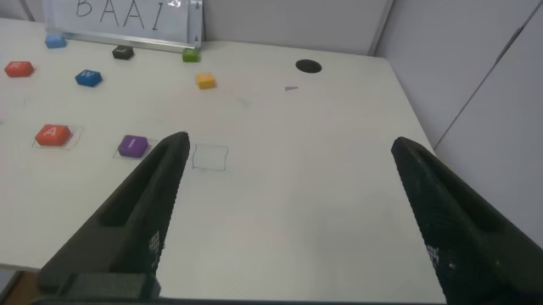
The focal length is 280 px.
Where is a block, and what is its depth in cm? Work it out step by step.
Pixel: (53, 135)
Edge pixels: (53, 124), (53, 146)
Apparent size = 146 - 124 = 22 px
Actual size ≈ 3.2 cm
Depth = focal length × actual size / apparent size = 280 × 3.2 / 22 = 40.7 cm
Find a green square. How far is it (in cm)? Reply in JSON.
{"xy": [189, 52], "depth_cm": 57.6}
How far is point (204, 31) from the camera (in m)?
0.633
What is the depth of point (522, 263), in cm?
7.0
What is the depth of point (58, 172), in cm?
36.3
